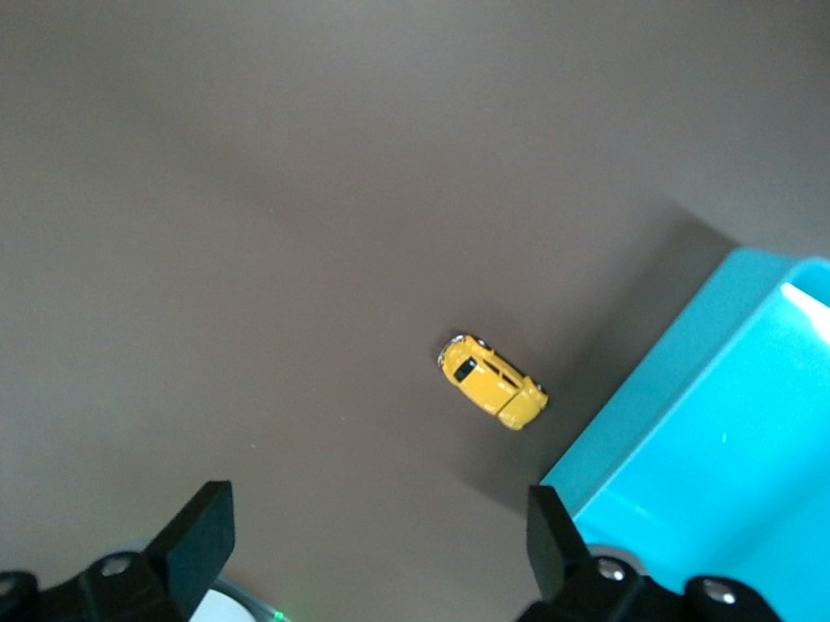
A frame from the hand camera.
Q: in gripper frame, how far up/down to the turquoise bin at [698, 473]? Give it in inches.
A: 5.1 in down
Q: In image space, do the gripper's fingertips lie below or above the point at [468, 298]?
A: below
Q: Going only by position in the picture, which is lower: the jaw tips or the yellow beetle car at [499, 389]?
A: the jaw tips
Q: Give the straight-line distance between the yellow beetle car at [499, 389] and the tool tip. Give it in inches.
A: ~11.6 in
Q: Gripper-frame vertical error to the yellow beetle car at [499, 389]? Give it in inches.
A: 1.6 in down
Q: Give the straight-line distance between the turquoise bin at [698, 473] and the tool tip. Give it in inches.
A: ~16.8 in
